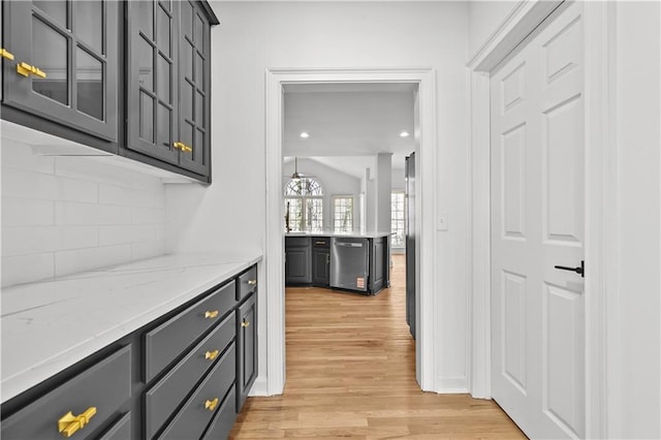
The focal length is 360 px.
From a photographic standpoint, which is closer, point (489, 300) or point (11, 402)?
point (11, 402)

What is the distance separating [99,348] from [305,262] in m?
5.49

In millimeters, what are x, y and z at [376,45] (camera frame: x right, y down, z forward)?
(296, -1122, 2344)

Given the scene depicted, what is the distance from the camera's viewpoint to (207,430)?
141 centimetres

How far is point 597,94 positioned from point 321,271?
16.9 ft

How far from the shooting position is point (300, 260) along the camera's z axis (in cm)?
621

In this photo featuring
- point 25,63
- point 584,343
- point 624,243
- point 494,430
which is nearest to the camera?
point 25,63

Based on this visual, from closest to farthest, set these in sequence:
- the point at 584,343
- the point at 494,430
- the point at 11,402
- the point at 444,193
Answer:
the point at 11,402 < the point at 584,343 < the point at 494,430 < the point at 444,193

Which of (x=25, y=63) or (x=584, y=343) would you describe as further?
(x=584, y=343)

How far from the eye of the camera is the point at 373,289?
18.1 feet

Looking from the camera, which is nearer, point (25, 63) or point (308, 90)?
point (25, 63)

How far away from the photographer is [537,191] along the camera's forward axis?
1.77 meters

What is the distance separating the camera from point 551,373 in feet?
5.51

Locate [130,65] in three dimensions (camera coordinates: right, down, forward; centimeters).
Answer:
(-76, -59, 138)

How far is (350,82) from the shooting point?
235 centimetres

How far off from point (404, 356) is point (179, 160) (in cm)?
227

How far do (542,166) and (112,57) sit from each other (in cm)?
185

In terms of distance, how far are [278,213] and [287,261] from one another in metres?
3.99

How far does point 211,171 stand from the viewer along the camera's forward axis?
234cm

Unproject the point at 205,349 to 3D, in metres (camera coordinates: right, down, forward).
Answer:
(-0.48, 0.50, 1.39)

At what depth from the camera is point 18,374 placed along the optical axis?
565 millimetres

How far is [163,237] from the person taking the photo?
233 cm

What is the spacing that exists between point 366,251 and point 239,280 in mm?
3864
